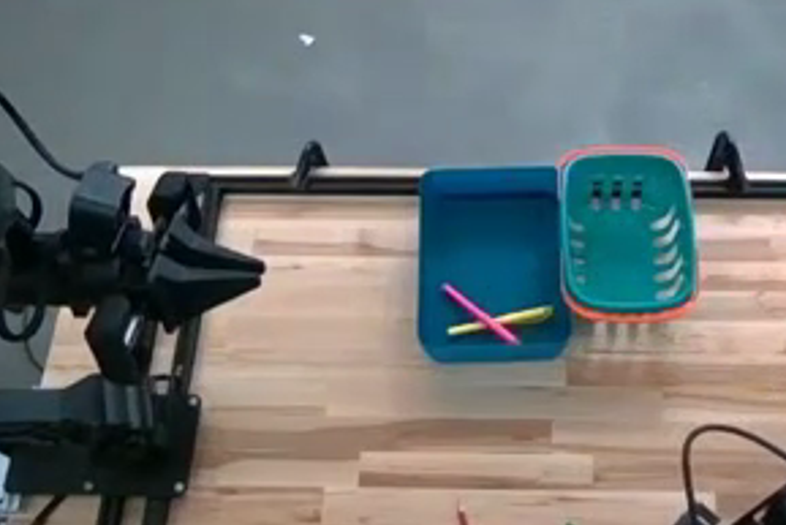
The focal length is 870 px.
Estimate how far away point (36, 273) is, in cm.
63.7
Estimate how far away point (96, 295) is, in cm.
64.5
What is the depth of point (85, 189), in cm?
60.2
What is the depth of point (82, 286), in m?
0.641
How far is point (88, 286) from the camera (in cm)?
64.1
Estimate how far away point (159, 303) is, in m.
0.634
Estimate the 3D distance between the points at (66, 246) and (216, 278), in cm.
11.1
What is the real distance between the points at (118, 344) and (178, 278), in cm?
7.2
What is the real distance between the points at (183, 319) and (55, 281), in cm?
9.3
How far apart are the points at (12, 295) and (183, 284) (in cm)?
13.0
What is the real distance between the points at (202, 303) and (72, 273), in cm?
9.4
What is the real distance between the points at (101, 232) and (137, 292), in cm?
4.9
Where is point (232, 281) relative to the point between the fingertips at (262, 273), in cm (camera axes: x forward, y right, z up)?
-1.5, -1.8, -0.7
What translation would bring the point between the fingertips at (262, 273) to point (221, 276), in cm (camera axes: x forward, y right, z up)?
-1.7, -2.6, -0.3
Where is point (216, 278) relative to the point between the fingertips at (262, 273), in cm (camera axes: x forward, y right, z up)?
-2.1, -2.9, -0.5
